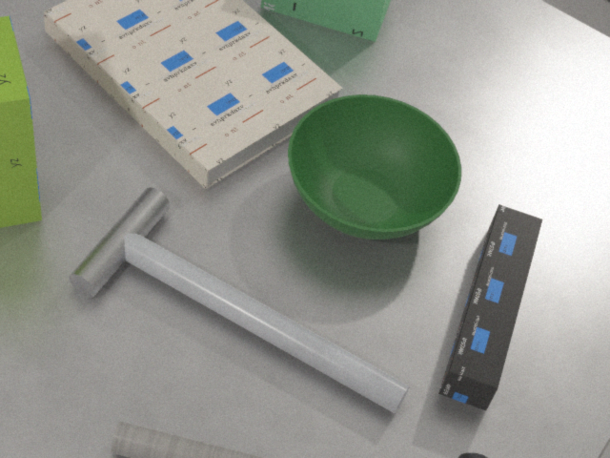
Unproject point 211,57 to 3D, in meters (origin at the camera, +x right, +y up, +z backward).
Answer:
(-0.089, 0.163, -1.128)

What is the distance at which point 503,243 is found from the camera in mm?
1024

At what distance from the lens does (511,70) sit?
120.5 cm

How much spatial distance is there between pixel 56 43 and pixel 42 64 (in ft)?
0.10

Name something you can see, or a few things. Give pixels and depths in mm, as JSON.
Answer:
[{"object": "box", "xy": [491, 308], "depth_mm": 983}, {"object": "book", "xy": [194, 74], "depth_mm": 1113}]

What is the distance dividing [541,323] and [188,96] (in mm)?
380

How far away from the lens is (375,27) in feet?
3.90

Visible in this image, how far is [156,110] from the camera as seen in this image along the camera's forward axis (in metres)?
1.08

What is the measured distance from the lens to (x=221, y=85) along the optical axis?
3.639 feet

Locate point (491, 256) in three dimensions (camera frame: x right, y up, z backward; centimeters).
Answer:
(15.9, -2.3, -101.5)

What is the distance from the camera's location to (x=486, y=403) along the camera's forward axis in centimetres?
96.0

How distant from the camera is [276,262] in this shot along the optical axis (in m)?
1.03

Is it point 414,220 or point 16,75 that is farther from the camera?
point 414,220

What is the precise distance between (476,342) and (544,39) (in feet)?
1.36

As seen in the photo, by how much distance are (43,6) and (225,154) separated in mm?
270

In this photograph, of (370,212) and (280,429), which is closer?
(280,429)

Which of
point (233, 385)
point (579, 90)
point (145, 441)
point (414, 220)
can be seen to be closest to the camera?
point (145, 441)

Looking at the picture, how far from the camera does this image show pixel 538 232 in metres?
1.04
